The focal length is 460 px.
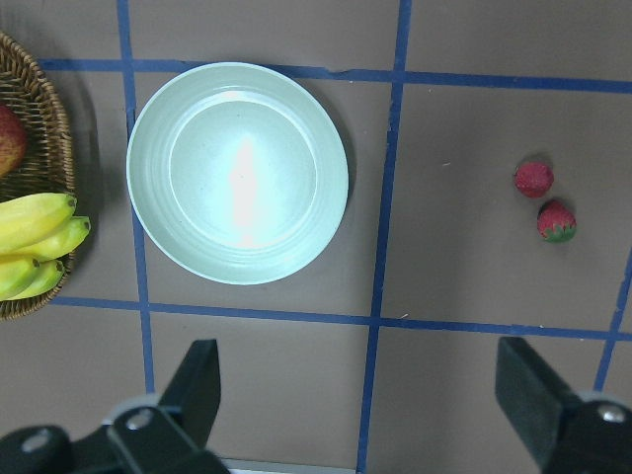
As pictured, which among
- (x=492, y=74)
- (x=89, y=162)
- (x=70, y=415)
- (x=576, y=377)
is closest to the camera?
(x=492, y=74)

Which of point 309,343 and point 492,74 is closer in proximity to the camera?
point 492,74

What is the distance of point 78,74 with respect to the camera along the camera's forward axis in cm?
41.4

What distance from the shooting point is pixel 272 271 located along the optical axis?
444 millimetres

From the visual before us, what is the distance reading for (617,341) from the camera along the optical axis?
468 mm

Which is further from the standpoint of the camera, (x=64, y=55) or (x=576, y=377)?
(x=576, y=377)

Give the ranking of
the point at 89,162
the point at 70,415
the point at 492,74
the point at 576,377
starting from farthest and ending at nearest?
the point at 70,415 → the point at 576,377 → the point at 89,162 → the point at 492,74

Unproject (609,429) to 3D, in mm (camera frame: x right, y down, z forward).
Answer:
(58, 39, 94)

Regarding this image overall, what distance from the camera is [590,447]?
87mm

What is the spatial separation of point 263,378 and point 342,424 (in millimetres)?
103

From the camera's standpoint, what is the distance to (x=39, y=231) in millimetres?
362

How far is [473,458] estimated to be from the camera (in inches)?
20.54

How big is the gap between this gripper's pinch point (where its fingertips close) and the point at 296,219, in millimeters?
287

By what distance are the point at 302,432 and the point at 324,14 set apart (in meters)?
0.430

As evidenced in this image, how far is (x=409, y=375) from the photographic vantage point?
19.39 inches

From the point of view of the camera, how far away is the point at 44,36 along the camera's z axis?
405mm

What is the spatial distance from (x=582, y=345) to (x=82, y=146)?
530 mm

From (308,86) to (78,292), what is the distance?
1.043ft

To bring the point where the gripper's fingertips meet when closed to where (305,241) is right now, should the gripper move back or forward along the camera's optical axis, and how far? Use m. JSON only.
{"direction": "forward", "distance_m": 0.278}

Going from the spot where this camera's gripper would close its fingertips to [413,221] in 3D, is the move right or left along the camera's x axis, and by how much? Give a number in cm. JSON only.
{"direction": "right", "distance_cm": 7.4}

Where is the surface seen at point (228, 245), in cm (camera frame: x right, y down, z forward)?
(-9.3, 1.0, 45.0)

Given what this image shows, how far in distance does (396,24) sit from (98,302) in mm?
399

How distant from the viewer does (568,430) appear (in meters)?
0.099

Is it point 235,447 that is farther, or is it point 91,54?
point 235,447

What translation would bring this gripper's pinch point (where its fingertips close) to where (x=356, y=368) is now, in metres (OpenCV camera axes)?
(0.024, 0.104, 0.334)

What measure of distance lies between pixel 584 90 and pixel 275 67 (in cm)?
26.8

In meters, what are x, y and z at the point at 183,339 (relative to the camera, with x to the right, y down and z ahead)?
(-0.150, 0.110, 0.492)
